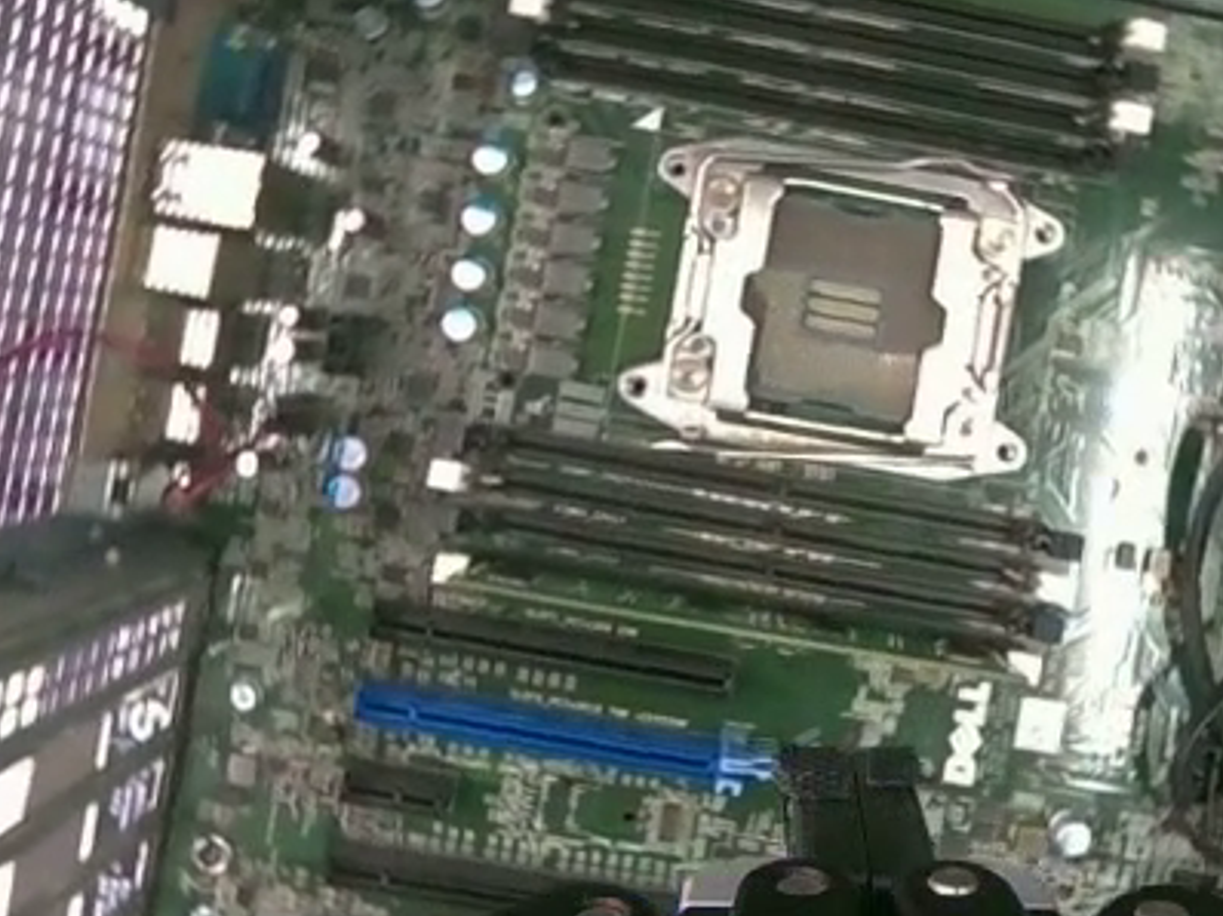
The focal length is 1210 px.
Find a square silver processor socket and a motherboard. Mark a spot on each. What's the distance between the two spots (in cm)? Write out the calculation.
Square silver processor socket: at (840, 327), depth ~ 30.9 cm
Motherboard: at (751, 311), depth ~ 30.8 cm
Offset across the image ~ 2.3 cm
Depth offset = 30.9 - 30.8 = 0.1 cm
Straight-line distance = sqrt(offset across the image**2 + depth offset**2) = sqrt(2.3**2 + 0.1**2) = 2.3 cm
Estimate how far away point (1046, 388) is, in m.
0.313
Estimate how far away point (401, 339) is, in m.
0.309
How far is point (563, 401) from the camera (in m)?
0.310
